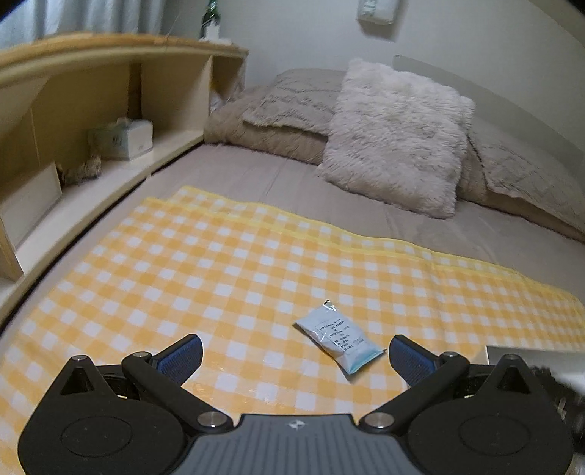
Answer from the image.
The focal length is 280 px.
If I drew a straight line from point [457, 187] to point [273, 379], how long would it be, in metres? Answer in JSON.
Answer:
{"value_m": 0.770}
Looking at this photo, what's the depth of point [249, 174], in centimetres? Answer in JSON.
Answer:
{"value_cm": 64.6}
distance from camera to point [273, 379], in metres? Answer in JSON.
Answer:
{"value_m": 0.250}
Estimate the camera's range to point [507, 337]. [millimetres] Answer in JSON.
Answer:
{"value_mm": 329}
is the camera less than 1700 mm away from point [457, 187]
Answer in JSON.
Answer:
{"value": true}
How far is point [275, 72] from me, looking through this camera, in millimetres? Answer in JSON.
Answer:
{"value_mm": 1004}
